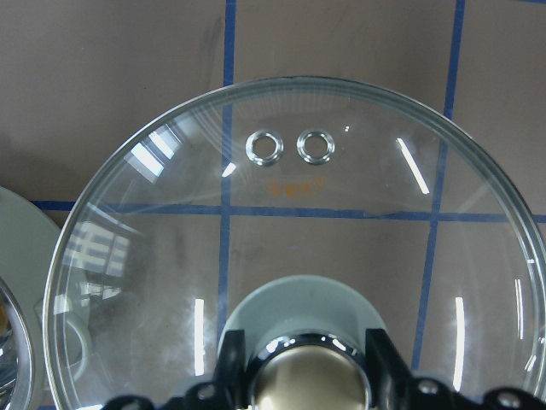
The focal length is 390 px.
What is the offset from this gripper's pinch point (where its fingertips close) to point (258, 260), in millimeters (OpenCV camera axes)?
(-32, 4, 272)

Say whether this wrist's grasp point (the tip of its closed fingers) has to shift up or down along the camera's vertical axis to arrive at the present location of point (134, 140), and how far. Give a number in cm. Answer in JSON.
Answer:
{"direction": "up", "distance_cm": 8.8}

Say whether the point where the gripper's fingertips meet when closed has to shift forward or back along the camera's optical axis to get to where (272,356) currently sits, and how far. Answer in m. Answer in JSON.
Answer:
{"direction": "back", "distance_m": 0.030}

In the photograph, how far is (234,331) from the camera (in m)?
0.152

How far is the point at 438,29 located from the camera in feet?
1.333

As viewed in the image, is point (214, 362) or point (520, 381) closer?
point (520, 381)

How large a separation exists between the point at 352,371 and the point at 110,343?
0.470 ft

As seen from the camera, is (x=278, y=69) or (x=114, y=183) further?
(x=278, y=69)

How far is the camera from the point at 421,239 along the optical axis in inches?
17.62

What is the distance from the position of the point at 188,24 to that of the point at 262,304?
32.5 cm

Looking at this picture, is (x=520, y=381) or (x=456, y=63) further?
(x=456, y=63)

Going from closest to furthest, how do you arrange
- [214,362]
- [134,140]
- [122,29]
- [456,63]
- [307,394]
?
[307,394]
[134,140]
[214,362]
[122,29]
[456,63]

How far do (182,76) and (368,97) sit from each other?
0.849 ft

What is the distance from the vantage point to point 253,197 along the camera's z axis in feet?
1.316

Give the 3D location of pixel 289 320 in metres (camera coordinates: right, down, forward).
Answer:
(0.004, 0.043, 0.144)

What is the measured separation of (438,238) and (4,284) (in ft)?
1.355

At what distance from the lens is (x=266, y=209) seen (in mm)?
425

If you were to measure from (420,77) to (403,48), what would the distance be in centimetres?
3.5

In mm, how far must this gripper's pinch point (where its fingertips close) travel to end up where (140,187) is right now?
114

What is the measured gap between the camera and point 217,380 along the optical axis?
11.7 centimetres

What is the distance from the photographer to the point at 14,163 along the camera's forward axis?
15.41 inches

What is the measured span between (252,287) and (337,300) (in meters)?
0.293

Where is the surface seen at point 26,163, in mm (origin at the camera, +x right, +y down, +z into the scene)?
(-252, -39, 393)

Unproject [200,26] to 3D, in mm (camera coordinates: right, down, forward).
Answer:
(-76, -171, 384)

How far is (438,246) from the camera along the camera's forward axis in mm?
448

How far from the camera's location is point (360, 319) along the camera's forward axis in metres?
0.149

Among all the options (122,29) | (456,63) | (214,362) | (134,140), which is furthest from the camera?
(456,63)
